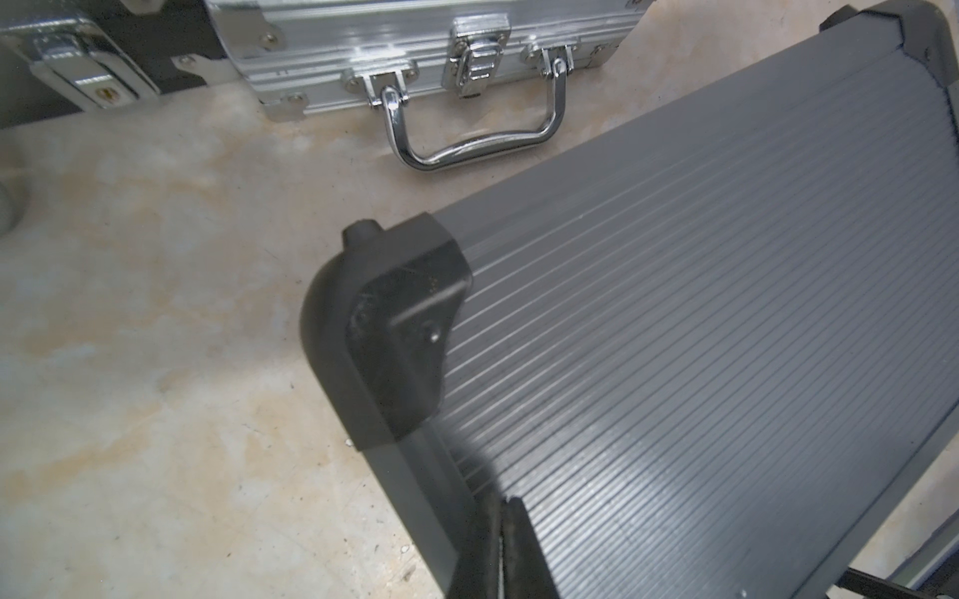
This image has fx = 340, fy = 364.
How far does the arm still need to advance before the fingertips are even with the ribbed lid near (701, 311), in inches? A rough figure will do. Still 2 inches.
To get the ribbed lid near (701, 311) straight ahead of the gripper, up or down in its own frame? It's up.
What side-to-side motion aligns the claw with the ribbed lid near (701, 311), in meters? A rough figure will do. Roughly 0.08 meters to the right.
